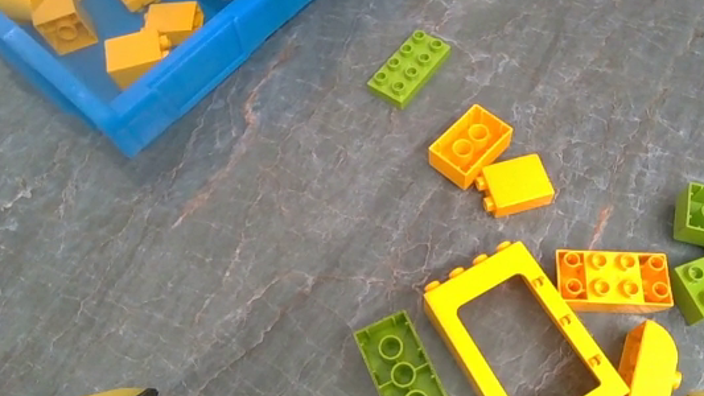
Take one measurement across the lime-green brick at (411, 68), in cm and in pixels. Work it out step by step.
Actual size ≈ 3.1 cm
Endpoints: (394, 54), (425, 81)
Size in pixels = √((425 - 394)² + (81 - 54)²) = 41 px
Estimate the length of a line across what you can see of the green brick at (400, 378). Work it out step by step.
Actual size ≈ 3.2 cm
Endpoints: (377, 390), (431, 364)
Size in pixels = √((431 - 377)² + (390 - 364)²) = 60 px
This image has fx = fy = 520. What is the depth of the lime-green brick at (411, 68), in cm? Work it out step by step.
Distance from the camera = focal length · actual size / size in pixels = 520 · 3.1 / 41 = 39.3 cm
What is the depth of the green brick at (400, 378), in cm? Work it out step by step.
Distance from the camera = focal length · actual size / size in pixels = 520 · 3.2 / 60 = 27.7 cm
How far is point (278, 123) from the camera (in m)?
0.38
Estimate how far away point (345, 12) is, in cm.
42.3
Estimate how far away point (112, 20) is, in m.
0.42
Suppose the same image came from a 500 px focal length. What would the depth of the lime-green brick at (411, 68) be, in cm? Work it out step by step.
Distance from the camera = focal length · actual size / size in pixels = 500 · 3.1 / 41 = 37.8 cm
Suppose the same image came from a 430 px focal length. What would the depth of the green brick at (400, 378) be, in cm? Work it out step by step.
Distance from the camera = focal length · actual size / size in pixels = 430 · 3.2 / 60 = 22.9 cm
